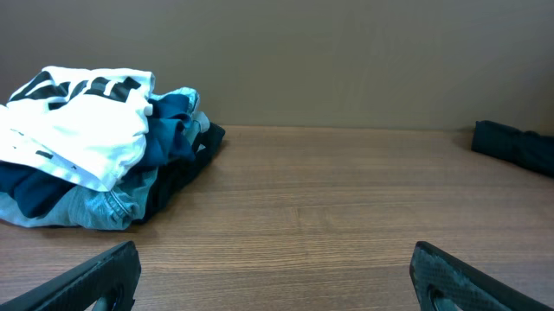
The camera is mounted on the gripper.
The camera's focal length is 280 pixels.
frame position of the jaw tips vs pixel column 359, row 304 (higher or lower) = higher
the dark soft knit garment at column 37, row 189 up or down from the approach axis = down
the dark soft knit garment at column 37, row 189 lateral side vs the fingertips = left
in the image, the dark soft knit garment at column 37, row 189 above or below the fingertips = above
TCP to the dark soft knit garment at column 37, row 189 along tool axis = 17.0 centimeters
